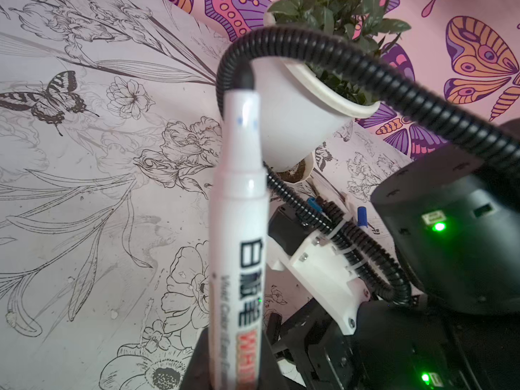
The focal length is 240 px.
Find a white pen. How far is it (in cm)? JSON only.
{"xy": [239, 198], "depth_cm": 5.0}
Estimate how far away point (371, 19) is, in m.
0.215
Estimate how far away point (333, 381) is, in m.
0.145
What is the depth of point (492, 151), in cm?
8.8
